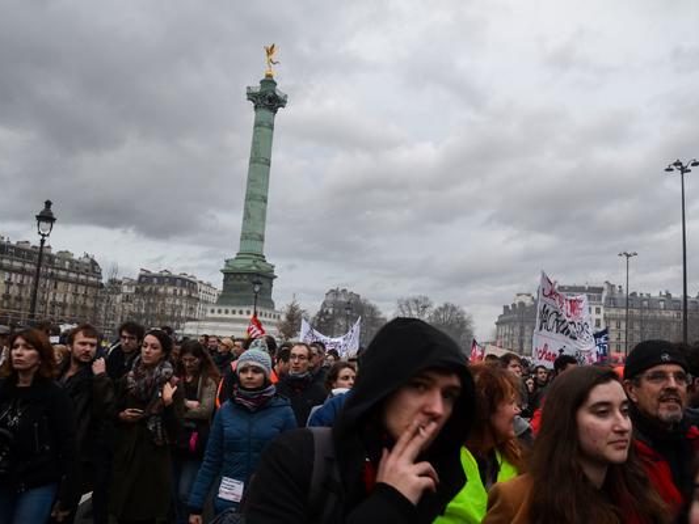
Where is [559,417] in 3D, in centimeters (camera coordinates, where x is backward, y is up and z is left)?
(-247, -63, -84)

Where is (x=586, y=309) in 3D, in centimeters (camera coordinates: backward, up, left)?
(-1289, -101, -498)

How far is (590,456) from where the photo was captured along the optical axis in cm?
239

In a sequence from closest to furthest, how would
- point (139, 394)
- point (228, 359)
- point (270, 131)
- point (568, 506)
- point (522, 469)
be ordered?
point (568, 506) < point (522, 469) < point (139, 394) < point (228, 359) < point (270, 131)

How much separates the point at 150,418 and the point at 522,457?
3313mm

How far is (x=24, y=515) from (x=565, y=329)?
32.6 feet

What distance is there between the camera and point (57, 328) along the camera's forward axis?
10.6 meters

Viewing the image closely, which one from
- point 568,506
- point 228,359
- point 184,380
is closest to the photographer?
point 568,506

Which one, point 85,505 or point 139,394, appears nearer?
point 139,394

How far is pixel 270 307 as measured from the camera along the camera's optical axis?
53.1 m

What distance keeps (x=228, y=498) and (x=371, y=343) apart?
10.3ft

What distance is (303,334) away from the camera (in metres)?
18.6

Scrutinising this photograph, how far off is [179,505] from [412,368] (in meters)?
5.16

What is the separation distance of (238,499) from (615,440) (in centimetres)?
286

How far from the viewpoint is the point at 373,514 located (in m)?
1.43

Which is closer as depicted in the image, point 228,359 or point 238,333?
point 228,359

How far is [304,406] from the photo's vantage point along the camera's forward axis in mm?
6541

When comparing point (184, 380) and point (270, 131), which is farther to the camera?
point (270, 131)

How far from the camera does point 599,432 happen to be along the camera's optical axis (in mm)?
2381

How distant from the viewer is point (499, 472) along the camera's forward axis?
11.0 feet

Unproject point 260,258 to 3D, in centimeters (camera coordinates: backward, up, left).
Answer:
(-5004, 26, 720)

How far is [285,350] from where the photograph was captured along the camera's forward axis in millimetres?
8087

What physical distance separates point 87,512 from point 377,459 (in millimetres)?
6017
